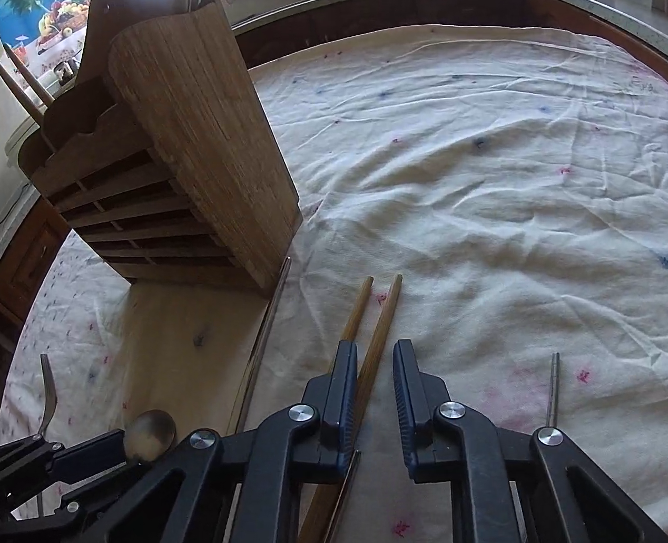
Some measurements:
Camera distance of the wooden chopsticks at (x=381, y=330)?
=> 132 millimetres
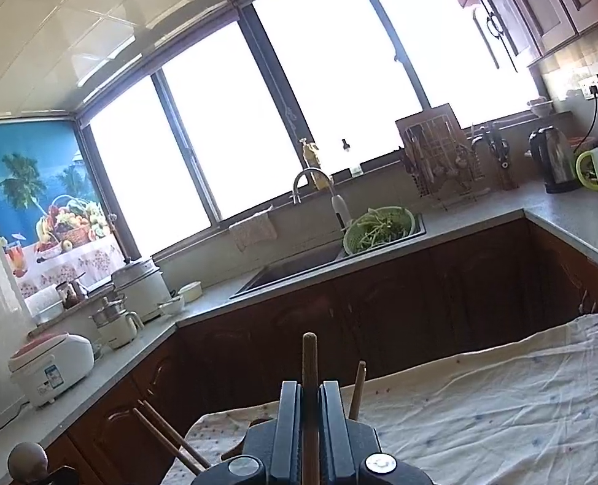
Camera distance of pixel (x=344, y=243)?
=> 1529 millimetres
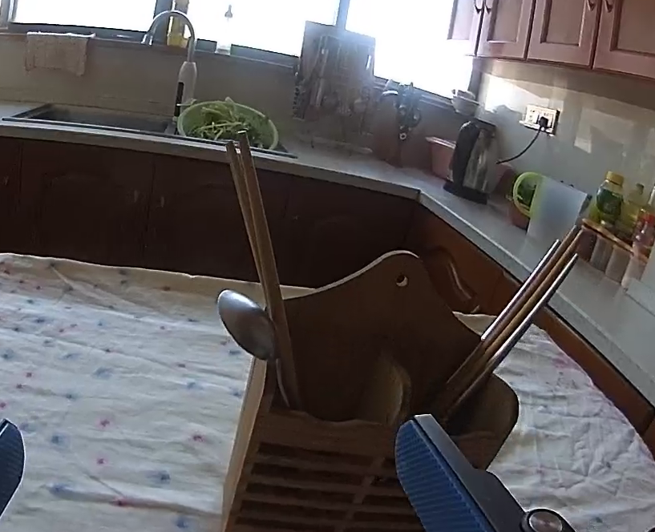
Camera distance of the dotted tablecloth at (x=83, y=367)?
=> 376 millimetres
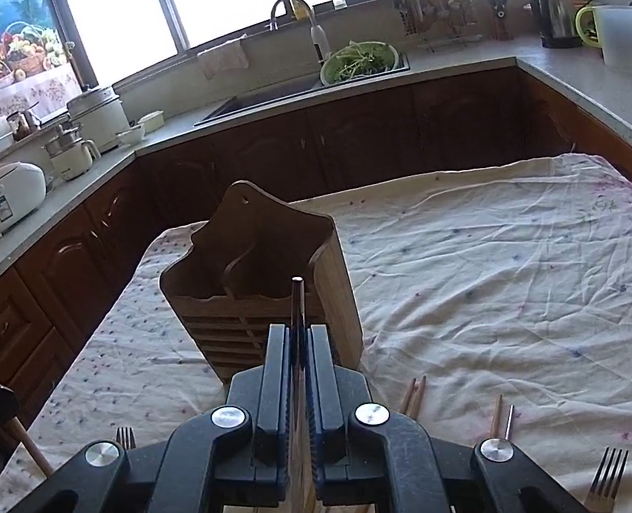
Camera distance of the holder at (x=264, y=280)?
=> 347 millimetres
